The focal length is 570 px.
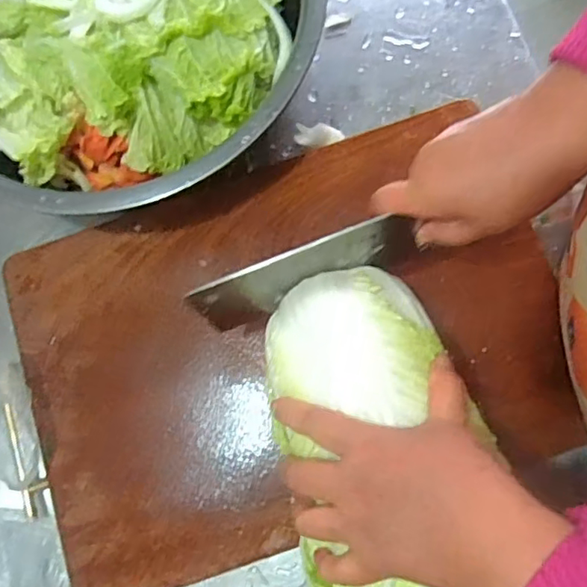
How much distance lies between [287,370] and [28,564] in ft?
0.964

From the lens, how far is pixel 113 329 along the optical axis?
0.521m

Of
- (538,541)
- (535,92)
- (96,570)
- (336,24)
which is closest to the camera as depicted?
(538,541)

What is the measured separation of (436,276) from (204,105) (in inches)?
9.88

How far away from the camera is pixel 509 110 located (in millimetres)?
329

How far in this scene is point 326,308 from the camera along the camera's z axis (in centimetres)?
39.2

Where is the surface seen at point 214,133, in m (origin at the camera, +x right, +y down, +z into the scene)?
(-0.070, -0.144, 0.516)

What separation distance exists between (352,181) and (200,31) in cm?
18.2

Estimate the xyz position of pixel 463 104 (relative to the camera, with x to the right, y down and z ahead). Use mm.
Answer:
(161, -178, 530)

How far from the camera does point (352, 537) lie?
34.0 cm

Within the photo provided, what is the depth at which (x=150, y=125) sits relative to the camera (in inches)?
19.82

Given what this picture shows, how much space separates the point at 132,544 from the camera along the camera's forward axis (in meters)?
0.493

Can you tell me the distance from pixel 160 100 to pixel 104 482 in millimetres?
333

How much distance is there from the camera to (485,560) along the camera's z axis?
282 mm

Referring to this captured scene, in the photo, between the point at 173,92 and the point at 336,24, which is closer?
the point at 173,92

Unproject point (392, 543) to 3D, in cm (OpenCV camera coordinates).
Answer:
(5.5, 13.8, 31.9)

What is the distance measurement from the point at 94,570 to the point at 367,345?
0.307 m

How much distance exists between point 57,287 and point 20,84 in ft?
0.625

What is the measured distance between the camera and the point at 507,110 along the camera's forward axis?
0.329m

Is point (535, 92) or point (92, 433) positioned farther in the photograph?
point (92, 433)

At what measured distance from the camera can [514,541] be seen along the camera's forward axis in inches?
10.95

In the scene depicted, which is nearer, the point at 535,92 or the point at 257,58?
the point at 535,92

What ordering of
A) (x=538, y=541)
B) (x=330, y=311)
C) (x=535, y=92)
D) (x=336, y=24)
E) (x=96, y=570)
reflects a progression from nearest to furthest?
(x=538, y=541)
(x=535, y=92)
(x=330, y=311)
(x=96, y=570)
(x=336, y=24)
